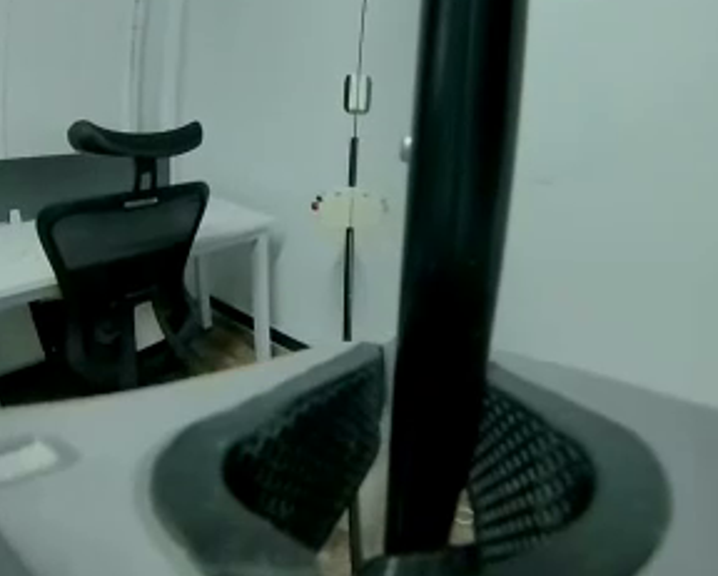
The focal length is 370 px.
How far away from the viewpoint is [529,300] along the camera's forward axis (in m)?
1.30

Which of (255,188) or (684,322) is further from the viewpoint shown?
(255,188)

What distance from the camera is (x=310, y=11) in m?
1.28

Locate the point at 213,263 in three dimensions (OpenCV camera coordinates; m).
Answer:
(-0.816, -0.114, 2.116)

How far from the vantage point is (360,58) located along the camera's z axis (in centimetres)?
125.3

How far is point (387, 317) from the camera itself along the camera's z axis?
5.482ft

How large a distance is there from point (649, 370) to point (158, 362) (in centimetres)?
173.3

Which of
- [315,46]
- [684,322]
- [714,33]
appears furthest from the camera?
[315,46]

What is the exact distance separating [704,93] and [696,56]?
0.394 feet

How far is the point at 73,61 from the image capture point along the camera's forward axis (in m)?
1.29

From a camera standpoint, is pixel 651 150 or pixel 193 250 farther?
pixel 193 250

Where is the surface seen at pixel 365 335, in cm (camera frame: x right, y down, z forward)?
(2.7, 21.4, 176.8)

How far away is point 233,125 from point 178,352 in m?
1.06

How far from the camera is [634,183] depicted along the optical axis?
3.171 feet

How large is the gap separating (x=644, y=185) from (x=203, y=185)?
1.43 m

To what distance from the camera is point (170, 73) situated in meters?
1.63

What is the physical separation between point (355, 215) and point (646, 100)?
103.4 centimetres

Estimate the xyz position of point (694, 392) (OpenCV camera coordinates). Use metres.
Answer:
(1.204, 0.484, 1.136)

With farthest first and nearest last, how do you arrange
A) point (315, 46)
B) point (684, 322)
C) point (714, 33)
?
1. point (315, 46)
2. point (684, 322)
3. point (714, 33)

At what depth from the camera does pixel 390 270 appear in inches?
61.69

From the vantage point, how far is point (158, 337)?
1.30 m

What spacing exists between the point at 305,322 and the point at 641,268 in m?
1.49
